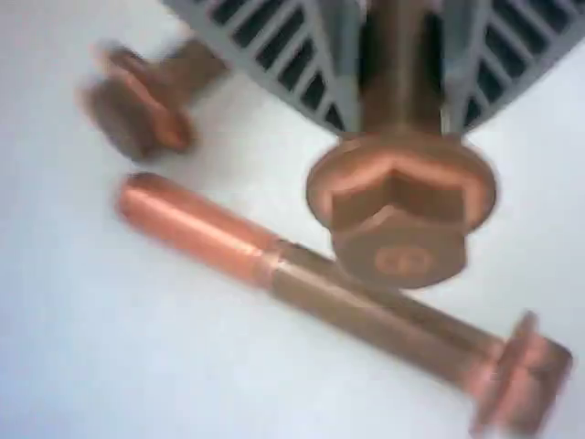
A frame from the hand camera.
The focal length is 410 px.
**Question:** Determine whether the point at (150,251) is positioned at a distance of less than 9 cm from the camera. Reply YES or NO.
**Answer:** NO.

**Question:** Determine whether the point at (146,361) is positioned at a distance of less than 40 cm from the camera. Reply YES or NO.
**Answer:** YES.

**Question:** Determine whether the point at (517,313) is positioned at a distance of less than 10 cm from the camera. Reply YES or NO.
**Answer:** NO.

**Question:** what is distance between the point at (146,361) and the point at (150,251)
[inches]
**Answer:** 2.4 in.

